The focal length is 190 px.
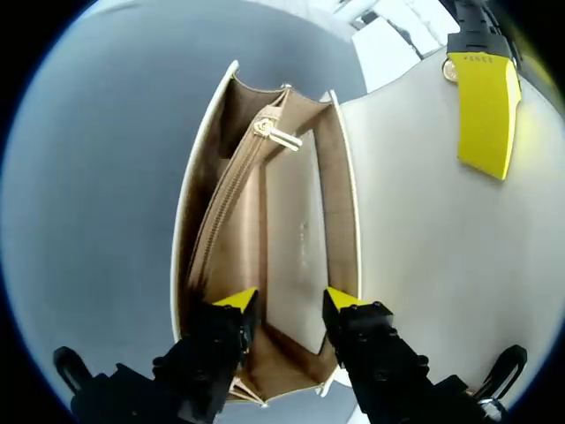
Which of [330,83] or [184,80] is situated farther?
[330,83]

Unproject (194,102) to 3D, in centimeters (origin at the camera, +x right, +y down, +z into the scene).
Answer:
(-10.9, -13.1, 16.0)

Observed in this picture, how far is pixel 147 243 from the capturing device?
13.6cm

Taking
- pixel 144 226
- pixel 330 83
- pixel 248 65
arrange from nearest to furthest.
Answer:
pixel 144 226 → pixel 248 65 → pixel 330 83

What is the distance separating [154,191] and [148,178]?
0.048ft

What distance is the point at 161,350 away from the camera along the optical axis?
12.5 cm

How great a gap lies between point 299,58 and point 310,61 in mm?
25

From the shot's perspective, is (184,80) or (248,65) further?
(248,65)

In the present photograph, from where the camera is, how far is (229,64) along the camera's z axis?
0.181 meters

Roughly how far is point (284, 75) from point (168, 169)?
0.216m

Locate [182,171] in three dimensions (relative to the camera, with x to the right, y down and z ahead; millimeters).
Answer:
(-107, -46, 157)

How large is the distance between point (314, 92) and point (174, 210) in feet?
0.873

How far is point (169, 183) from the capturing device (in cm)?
14.9

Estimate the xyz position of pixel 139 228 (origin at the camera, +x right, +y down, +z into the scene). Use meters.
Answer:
(-0.141, 0.008, 0.132)

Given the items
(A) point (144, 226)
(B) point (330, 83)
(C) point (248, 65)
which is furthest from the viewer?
(B) point (330, 83)

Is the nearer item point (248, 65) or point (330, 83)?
point (248, 65)

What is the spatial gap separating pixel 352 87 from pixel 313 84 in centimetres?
12.1

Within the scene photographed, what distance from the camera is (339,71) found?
295 mm

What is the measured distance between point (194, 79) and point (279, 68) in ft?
0.438

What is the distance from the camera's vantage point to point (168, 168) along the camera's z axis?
14.9 centimetres

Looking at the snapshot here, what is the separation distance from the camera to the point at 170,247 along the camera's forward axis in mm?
148

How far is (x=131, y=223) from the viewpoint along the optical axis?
0.419 ft

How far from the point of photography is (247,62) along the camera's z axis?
194 millimetres
